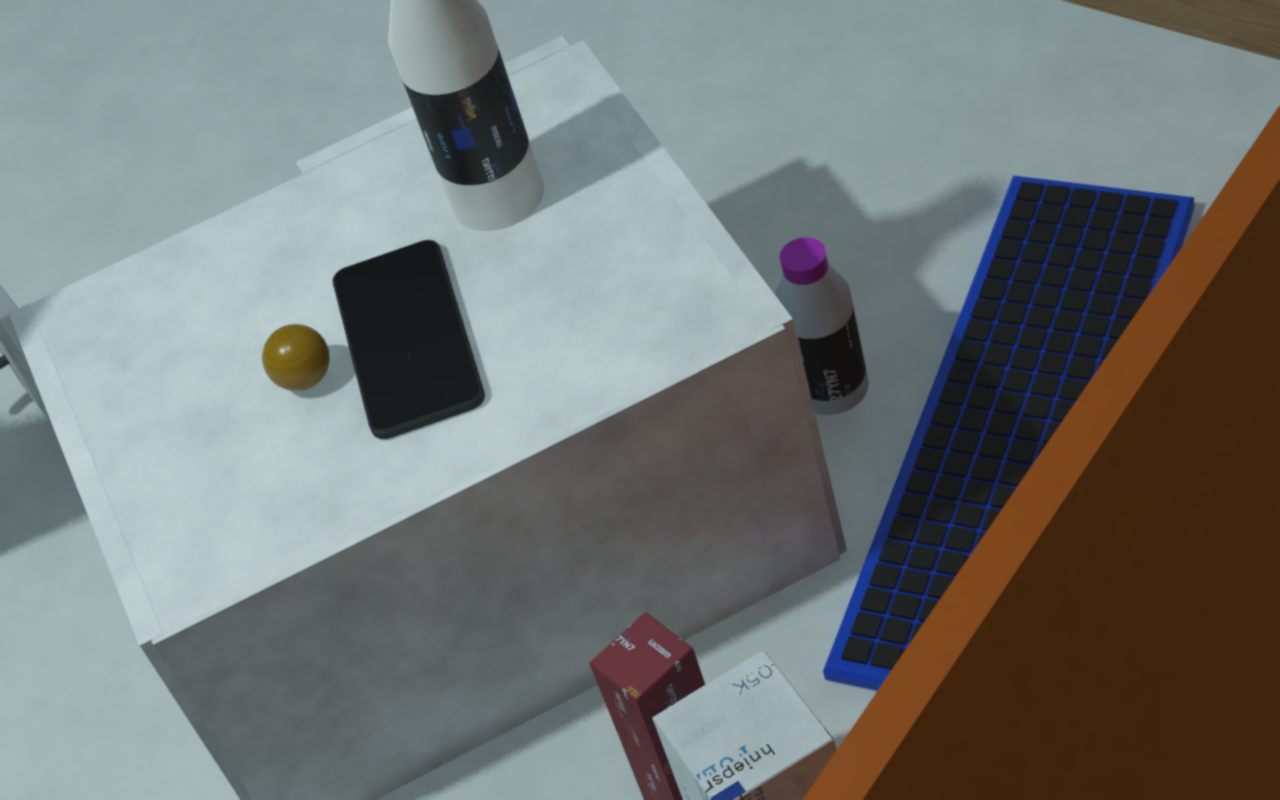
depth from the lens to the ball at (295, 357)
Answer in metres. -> ~1.36 metres
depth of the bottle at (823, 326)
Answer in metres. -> ~1.52 metres
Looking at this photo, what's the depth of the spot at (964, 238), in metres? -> ~1.67 metres
